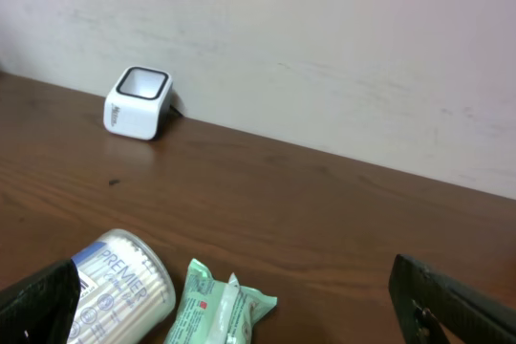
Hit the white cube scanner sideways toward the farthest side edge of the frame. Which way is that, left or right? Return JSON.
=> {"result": "right"}
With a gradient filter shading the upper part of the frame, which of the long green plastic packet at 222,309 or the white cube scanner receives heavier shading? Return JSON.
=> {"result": "the white cube scanner"}
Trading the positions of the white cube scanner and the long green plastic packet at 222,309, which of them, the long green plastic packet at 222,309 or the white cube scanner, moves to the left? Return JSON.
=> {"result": "the long green plastic packet"}
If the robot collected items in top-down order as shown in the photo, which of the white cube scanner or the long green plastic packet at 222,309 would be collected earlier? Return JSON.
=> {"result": "the white cube scanner"}
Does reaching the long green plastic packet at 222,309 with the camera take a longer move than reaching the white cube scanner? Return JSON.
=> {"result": "no"}
